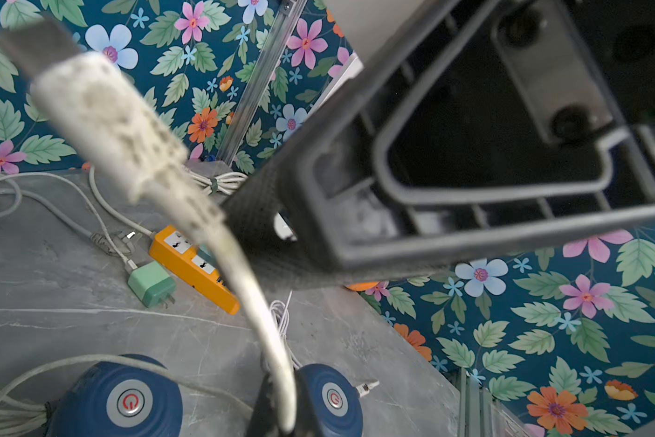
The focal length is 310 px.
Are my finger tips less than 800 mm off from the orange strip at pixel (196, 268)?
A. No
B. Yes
B
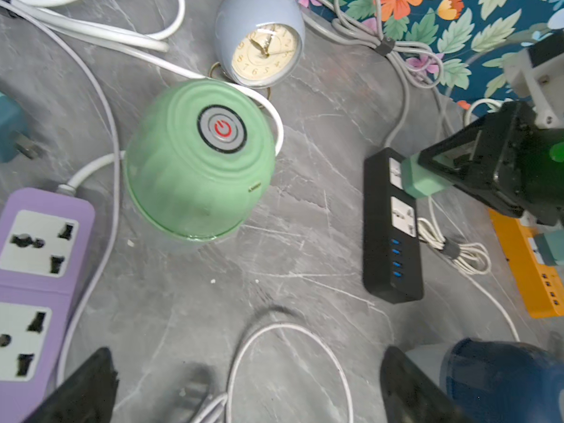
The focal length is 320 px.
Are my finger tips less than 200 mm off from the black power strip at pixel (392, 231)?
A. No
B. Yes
A
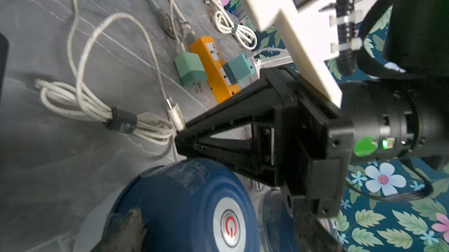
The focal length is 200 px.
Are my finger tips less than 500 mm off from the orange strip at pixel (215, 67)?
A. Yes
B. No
A
